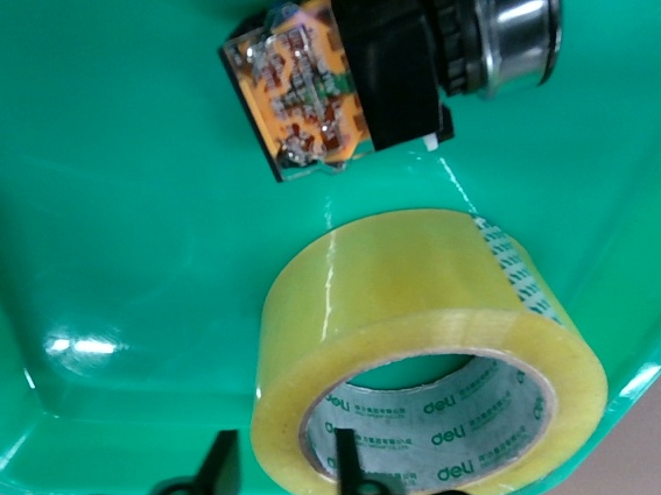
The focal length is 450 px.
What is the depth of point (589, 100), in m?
0.125
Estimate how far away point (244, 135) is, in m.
0.128
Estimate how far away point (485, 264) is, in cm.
12.8
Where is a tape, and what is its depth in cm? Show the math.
Position in the image: (429, 349)
Opposite edges: (258, 362), (592, 350)
Size in the image = sqrt((592 - 258)^2 + (362 - 350)^2) = 334 px
Physical size ≈ 9.6 cm
Distance from the camera = focal length * physical size / size in the image = 450 * 9.6 / 334 = 12.9 cm
